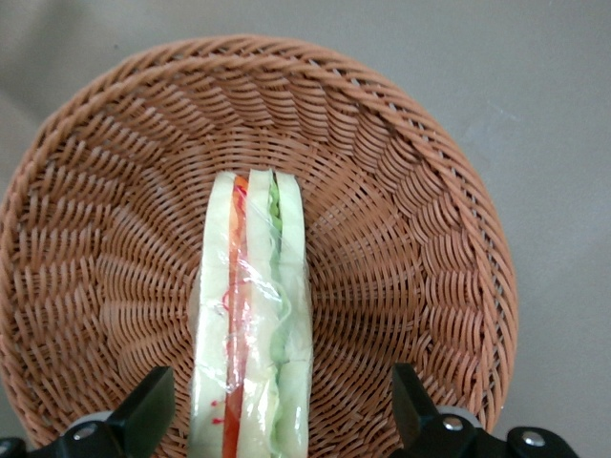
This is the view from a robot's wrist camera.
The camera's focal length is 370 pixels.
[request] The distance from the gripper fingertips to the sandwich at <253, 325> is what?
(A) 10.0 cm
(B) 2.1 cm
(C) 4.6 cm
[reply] B
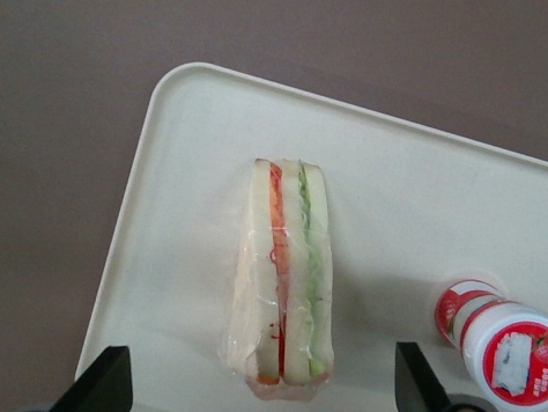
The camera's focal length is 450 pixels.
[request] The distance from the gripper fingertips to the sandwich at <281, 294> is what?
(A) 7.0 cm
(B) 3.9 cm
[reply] A
